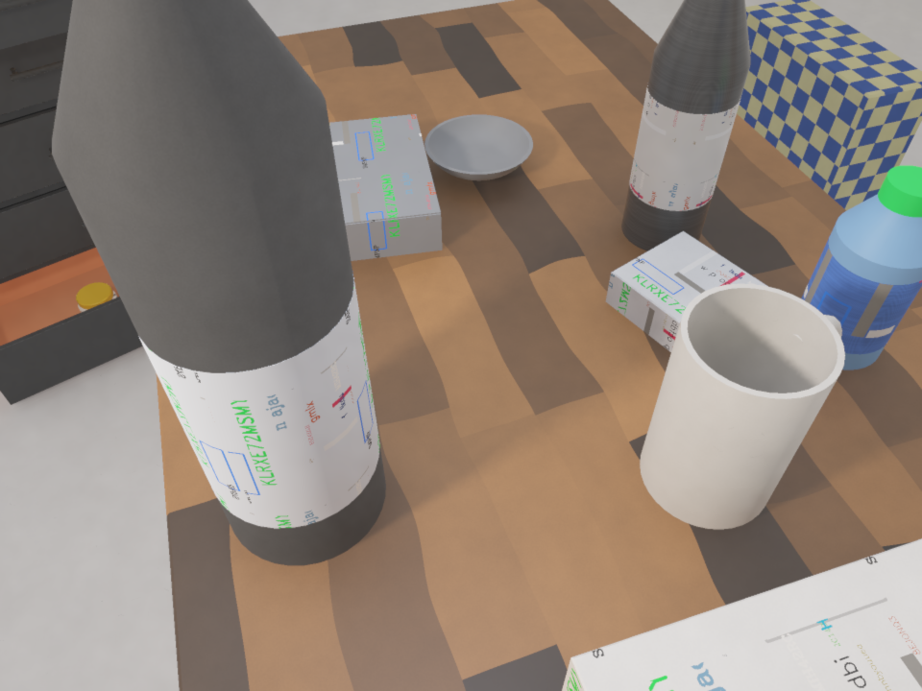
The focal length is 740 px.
Prompt: Not the pixel distance, the real one: how far is the bottle near [872, 266] from the mug near [726, 424]? A rough figure will do. Say it as you would aloud.
Response: sixteen centimetres

Prompt: Estimate the distance from the camera to the bowl near [478, 146]. A rough figure will do. Say it as you would aloud.
Response: sixty-four centimetres

Prompt: The bottle near [872, 266] is how far from the camera? A rough figure will do. Say it as you would aloud.
Response: forty-one centimetres

Prompt: Let me know the depth of the mug near [726, 424]. A rough figure will do. Say it as you would aloud.
Response: thirty-four centimetres

Prompt: Verify: pixel [336, 511] has smaller depth from the camera than pixel [145, 204]. (yes/no)
Response: no

Prompt: How much distance separates the camera from pixel [10, 677]? A rough figure will do. Say it as you would aloud.
Response: one hundred thirteen centimetres

